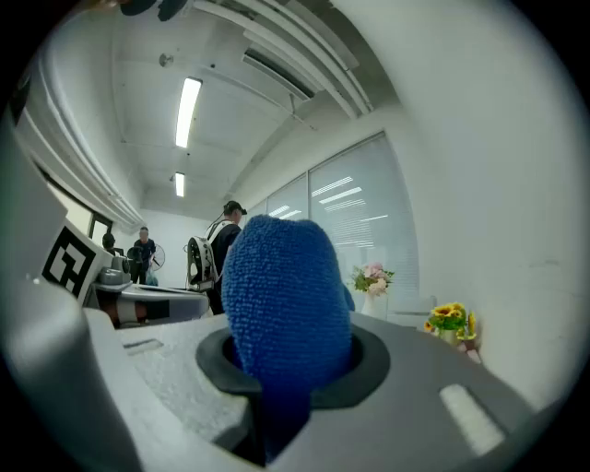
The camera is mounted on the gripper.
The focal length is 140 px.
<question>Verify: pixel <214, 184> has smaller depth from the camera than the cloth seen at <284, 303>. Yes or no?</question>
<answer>no</answer>
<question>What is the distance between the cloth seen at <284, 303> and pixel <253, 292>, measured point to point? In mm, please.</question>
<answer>approximately 15 millimetres</answer>
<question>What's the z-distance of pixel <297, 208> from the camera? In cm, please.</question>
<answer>approximately 193.1 centimetres</answer>
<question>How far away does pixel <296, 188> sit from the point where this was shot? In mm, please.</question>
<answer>approximately 2029 millimetres</answer>
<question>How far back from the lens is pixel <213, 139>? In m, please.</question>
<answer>approximately 2.215 metres</answer>
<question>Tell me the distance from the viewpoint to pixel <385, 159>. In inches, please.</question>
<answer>approximately 42.9 inches</answer>
